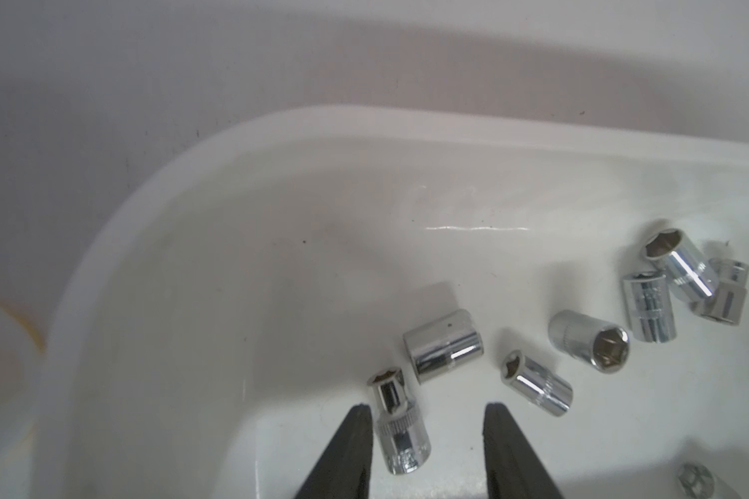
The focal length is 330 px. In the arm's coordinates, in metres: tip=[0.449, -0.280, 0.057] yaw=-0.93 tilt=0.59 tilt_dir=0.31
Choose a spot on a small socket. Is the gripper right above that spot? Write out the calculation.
Small socket: pixel (399, 425)
Spot straight below the gripper: (386, 367)
Offset right in the picture: about 0.005 m
Offset up in the picture: about -0.020 m
Picture right, in the arm's axes = (cos(yaw), sin(yaw)) = (cos(-0.93), sin(-0.93)) = (0.598, -0.802)
Picture up, in the arm's axes = (-sin(yaw), cos(yaw)) = (0.802, 0.598)
Move = offset right * picture right + offset up * picture up = 0.005 * (0.598, -0.802) + (-0.020) * (0.802, 0.598) = (-0.013, -0.016) m
New position = tip + move = (0.449, -0.280) + (-0.013, -0.016) = (0.436, -0.296) m
Length of the move = sqrt((-0.013)^2 + (-0.016)^2) = 0.021 m
Lined up (within 0.02 m)? 0.021 >= 0.02, so no
